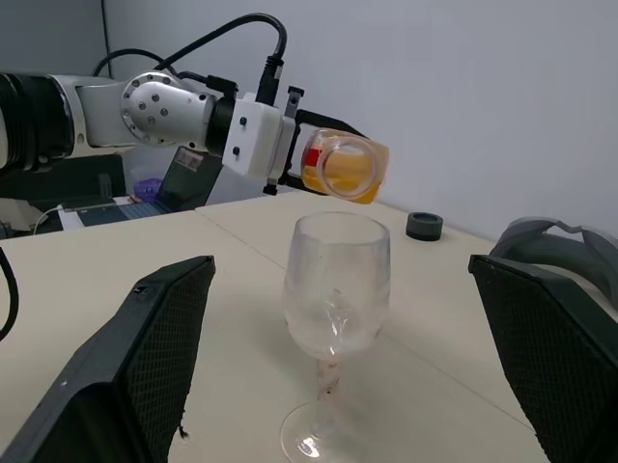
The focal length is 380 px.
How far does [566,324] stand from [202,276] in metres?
0.075

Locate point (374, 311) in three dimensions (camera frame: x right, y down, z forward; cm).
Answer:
(4.0, 4.6, 21.9)

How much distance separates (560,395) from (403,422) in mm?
270

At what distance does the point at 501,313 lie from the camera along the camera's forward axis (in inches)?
3.44

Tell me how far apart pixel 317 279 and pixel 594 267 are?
1.588 ft

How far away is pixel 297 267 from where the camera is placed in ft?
0.694

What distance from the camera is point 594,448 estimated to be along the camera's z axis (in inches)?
2.40

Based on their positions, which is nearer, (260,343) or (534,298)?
(534,298)

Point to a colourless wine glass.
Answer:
(332,317)

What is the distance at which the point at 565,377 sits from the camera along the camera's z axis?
2.62 inches

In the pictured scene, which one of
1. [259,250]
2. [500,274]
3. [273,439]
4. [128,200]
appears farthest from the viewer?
[128,200]

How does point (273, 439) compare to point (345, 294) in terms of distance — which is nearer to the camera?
point (345, 294)

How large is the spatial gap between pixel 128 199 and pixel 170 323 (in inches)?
47.58

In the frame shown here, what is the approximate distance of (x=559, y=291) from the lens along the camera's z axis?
0.234 feet

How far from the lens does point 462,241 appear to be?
0.668 meters

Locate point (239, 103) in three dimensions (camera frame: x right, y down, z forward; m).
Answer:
(-0.043, -0.084, 0.252)

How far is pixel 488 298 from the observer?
94 mm

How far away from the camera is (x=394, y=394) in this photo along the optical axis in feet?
1.096

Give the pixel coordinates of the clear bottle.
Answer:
(342, 166)
